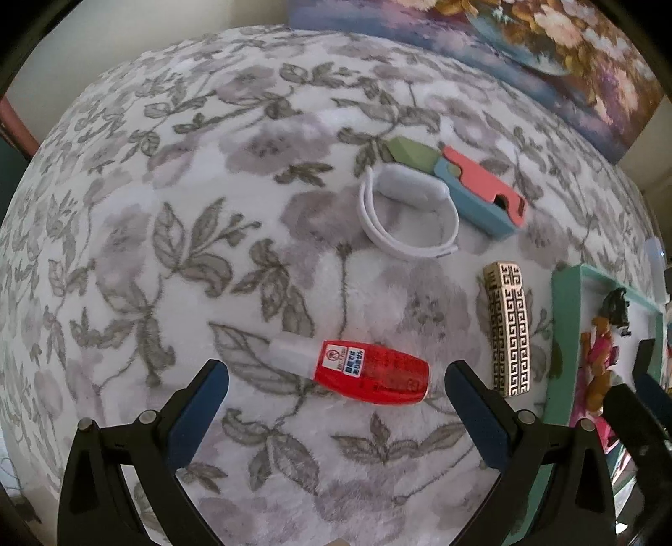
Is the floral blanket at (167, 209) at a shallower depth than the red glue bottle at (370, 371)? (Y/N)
N.

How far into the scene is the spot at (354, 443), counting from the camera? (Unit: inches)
Around 4.6 in.

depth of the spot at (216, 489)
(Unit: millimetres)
Around 105 mm.

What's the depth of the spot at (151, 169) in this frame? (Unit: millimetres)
Around 150 mm.

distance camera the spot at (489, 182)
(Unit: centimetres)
Around 13.6 cm.

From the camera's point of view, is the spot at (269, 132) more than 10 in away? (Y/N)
N.

